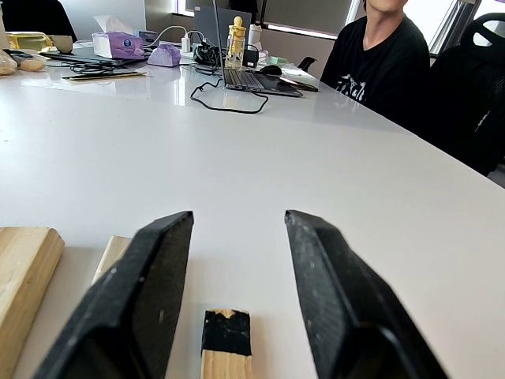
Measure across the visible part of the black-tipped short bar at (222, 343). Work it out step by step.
Actual size ≈ 2.2 cm
Edge pixels: (202, 343), (250, 343)
Apparent size = 250 - 202 = 48 px
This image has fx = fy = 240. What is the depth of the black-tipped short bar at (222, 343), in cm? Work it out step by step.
Distance = focal length · actual size / apparent size = 240 · 2.2 / 48 = 11.0 cm
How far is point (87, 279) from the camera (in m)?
0.141
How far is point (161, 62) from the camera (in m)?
0.764
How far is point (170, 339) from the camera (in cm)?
7.6
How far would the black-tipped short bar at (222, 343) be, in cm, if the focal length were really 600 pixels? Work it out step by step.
Distance = focal length · actual size / apparent size = 600 · 2.2 / 48 = 27.5 cm
